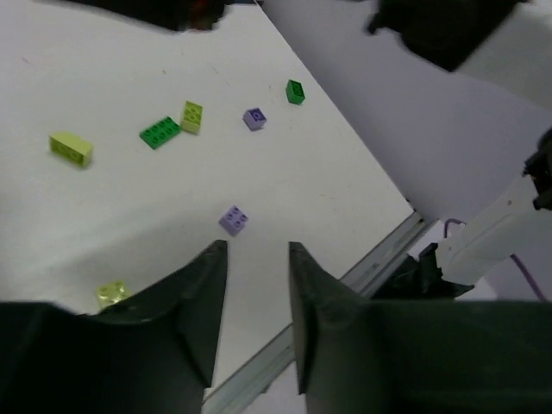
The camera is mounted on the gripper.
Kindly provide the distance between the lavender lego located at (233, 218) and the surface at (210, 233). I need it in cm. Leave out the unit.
4.1
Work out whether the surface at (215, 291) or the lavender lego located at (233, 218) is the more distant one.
lavender lego located at (233, 218)
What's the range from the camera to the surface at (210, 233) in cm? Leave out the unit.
50.8
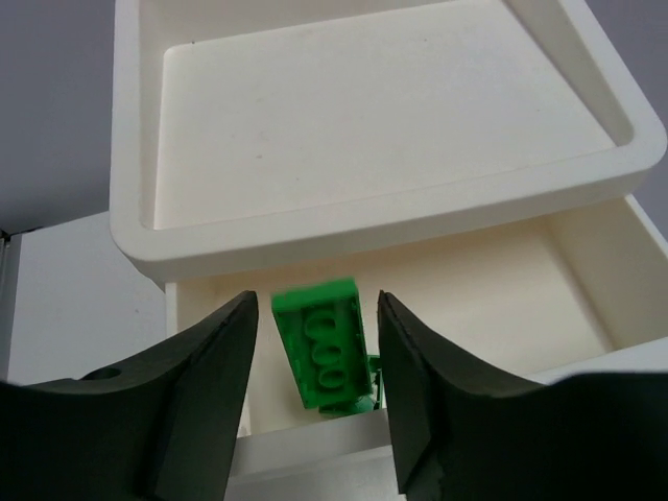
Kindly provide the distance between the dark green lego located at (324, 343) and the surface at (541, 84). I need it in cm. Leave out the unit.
20.1
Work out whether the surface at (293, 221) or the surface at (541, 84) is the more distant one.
surface at (541, 84)
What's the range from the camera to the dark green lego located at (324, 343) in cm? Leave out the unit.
16.0
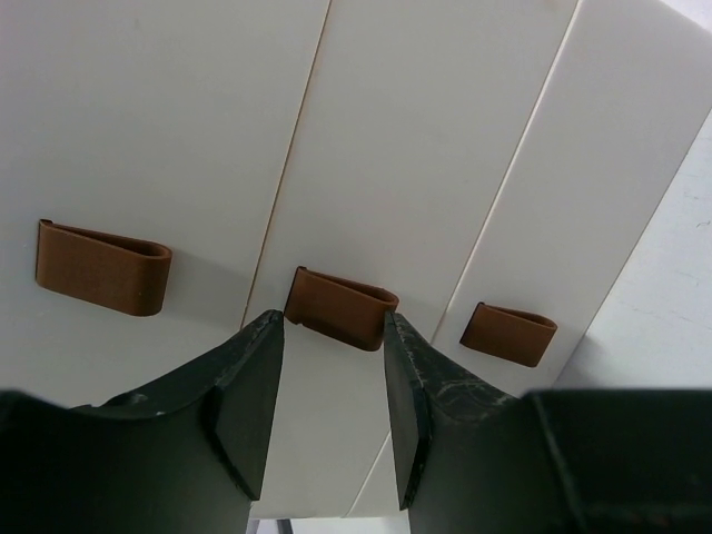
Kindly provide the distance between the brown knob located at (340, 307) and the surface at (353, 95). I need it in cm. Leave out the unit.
6.8
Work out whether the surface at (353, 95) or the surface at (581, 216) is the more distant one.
surface at (581, 216)
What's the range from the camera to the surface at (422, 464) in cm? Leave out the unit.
7.2
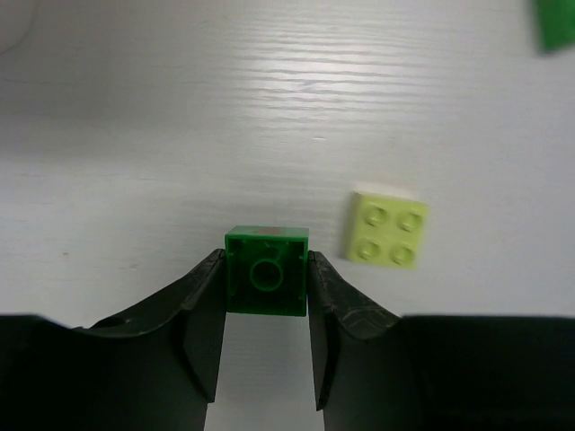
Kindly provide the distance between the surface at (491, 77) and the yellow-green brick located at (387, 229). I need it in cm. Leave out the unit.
9.1
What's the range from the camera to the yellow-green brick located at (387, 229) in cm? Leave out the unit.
16.1
